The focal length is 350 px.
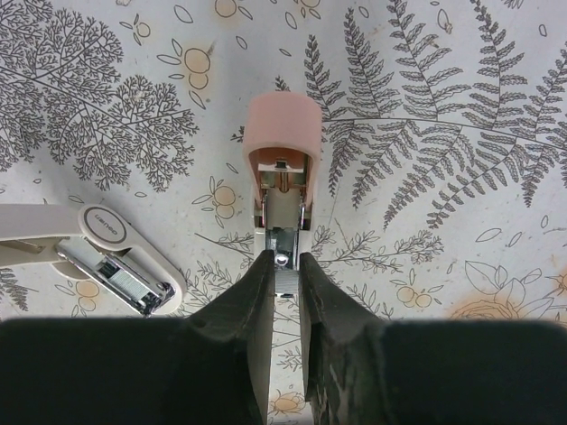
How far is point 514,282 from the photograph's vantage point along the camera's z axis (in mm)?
177

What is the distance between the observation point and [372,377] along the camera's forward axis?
3.4 cm

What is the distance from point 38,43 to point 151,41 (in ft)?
0.159

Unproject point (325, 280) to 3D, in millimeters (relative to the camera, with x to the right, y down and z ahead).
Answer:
(13, 21, 109)

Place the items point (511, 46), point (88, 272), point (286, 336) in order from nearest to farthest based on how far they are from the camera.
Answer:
point (511, 46)
point (88, 272)
point (286, 336)

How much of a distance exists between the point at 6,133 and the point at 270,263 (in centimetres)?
14.0

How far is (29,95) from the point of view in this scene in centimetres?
15.7

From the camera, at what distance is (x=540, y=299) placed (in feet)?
0.588

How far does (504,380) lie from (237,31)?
0.150 meters

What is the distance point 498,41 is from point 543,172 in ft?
0.203

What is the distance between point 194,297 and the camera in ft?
0.620

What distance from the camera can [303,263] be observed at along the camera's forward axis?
0.417 feet

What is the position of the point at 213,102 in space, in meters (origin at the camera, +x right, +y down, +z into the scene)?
(-0.030, -0.048, 0.155)

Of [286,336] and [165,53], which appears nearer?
[165,53]

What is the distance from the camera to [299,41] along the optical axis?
0.145 m

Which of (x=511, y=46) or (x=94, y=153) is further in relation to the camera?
(x=94, y=153)

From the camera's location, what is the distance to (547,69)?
0.144 meters

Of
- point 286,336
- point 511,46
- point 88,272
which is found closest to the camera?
point 511,46

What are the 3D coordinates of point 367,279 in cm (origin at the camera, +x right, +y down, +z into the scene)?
(4.3, 3.4, 18.0)

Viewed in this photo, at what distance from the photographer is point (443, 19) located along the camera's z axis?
0.140 metres

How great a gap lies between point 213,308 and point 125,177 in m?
0.107

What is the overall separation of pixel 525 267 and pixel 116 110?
0.688ft

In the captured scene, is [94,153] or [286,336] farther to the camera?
[286,336]
